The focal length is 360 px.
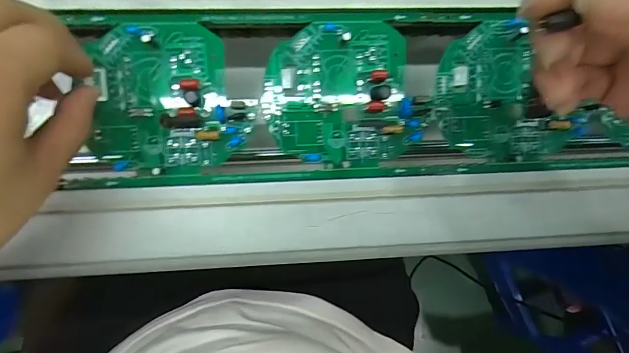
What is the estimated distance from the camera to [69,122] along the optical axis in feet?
0.563

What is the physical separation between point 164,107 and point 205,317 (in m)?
0.194

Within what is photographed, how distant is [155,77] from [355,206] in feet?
0.445

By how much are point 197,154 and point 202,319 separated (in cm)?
17.2

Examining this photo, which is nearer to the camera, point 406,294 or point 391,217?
point 391,217

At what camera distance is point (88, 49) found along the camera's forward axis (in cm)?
20.2

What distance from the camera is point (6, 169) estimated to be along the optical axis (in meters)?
0.133

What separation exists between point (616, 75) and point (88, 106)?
0.249 metres

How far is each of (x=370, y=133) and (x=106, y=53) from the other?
6.14 inches

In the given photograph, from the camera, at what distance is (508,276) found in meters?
0.848

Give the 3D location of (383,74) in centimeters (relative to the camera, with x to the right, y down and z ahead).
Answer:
(3.9, -5.8, 20.7)

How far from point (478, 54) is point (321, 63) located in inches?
3.70

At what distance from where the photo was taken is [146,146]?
0.686 ft

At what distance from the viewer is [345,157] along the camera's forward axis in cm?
21.9

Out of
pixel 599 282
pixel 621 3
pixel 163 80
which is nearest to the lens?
pixel 621 3

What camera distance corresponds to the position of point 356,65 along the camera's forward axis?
8.39 inches

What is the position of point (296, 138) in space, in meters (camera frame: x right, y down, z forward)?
(-0.011, -0.023, 0.216)

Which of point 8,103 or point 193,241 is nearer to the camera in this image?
point 8,103

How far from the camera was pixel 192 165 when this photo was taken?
0.212 metres

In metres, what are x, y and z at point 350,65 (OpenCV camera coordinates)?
(0.021, -0.065, 0.213)

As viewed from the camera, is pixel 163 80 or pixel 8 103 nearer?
pixel 8 103

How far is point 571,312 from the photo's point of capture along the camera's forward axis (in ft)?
3.331

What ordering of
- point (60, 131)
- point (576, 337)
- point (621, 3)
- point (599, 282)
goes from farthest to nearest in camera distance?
point (576, 337) → point (599, 282) → point (60, 131) → point (621, 3)
